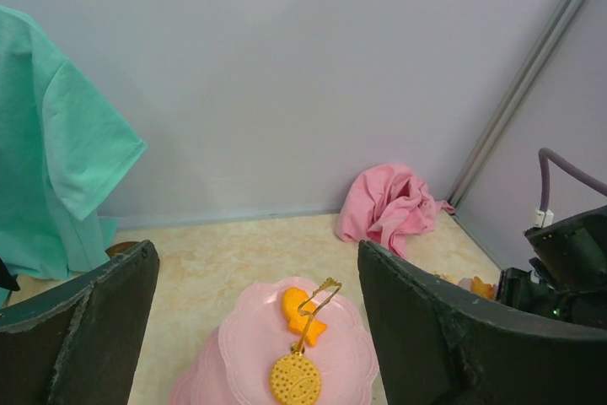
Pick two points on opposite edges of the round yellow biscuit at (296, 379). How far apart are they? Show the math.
Physical size ≈ 4.6 cm
Edge pixels: (270, 379), (320, 379)
Apparent size = 320 - 270 = 50 px
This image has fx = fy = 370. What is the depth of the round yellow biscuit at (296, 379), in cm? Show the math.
Depth = focal length × physical size / apparent size = 370 × 4.6 / 50 = 34.0 cm
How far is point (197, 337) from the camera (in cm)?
57.6
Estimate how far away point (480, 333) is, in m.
0.07
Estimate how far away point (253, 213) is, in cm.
82.9
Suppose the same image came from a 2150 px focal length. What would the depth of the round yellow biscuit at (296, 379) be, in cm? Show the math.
Depth = focal length × physical size / apparent size = 2150 × 4.6 / 50 = 197.8 cm
